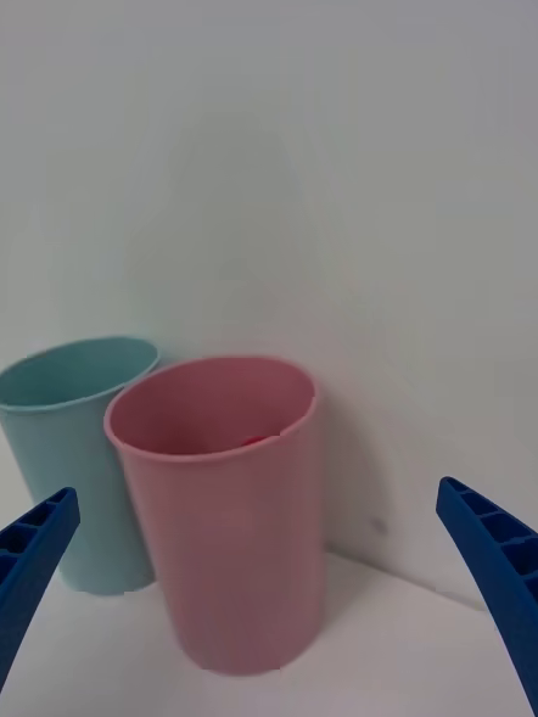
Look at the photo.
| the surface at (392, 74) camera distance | 31 centimetres. |
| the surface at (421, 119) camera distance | 31 centimetres. |
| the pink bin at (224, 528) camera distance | 33 centimetres. |
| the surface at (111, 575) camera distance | 46 centimetres. |
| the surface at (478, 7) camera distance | 28 centimetres. |
